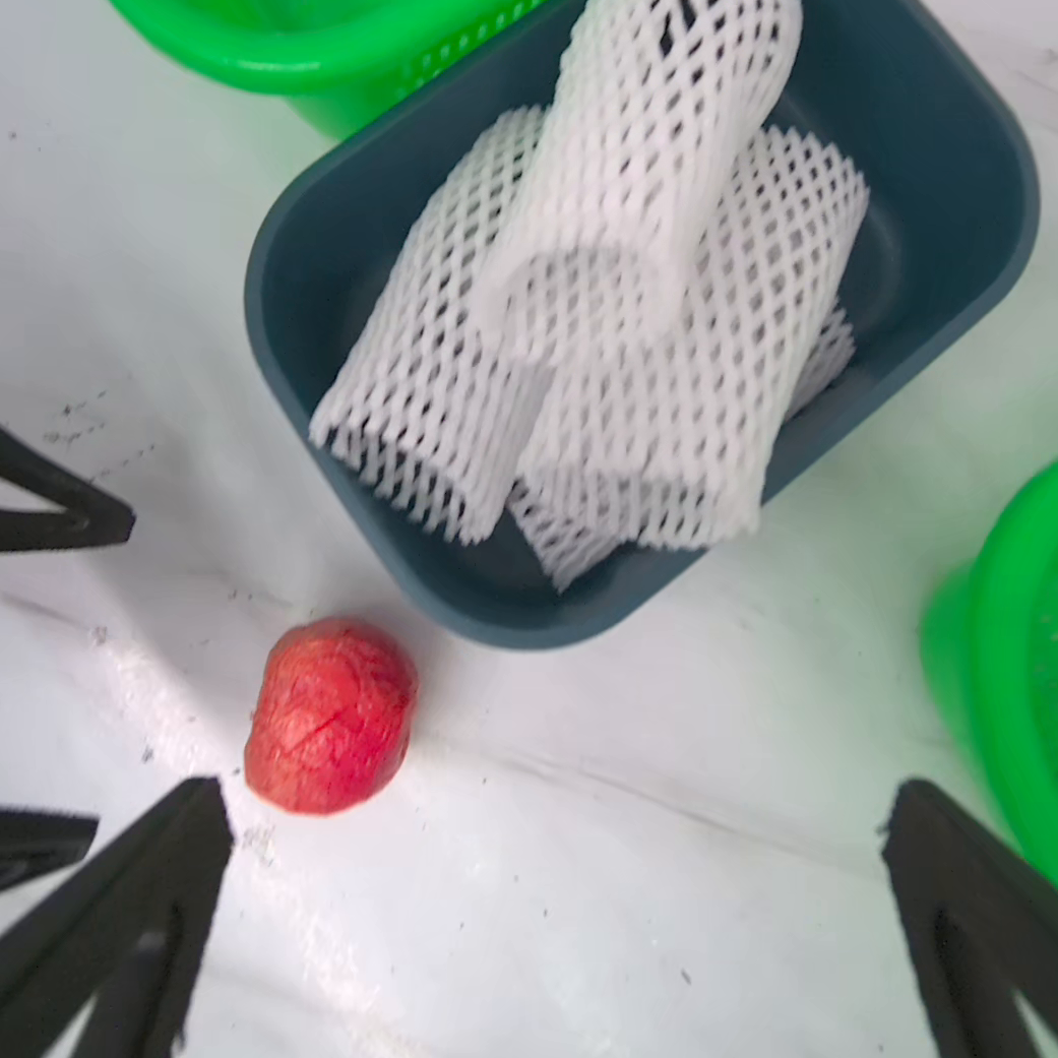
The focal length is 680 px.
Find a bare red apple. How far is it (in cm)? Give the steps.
Pixel: (330, 717)
Endpoints: (258, 698), (409, 738)
Size in pixels = sqrt((409 - 258)^2 + (738 - 698)^2) = 156 px
Real size ≈ 4.7 cm
Depth = focal length * real size / size in pixels = 680 * 4.7 / 156 = 20.5 cm
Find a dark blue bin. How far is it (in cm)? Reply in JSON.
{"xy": [965, 175], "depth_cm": 24.2}
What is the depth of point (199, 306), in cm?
27.9
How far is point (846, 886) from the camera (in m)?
0.248
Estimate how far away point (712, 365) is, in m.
0.187
